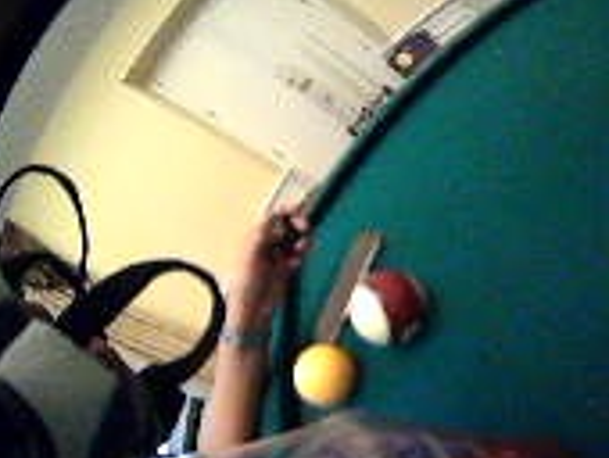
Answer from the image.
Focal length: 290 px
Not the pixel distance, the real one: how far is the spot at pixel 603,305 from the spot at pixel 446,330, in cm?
11.3
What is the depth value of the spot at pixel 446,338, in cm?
17.7
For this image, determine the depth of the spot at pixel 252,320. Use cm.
36.9
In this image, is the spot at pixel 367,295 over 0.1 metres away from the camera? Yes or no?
yes
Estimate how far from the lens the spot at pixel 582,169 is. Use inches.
5.3
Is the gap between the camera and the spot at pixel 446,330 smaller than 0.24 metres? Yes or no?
yes
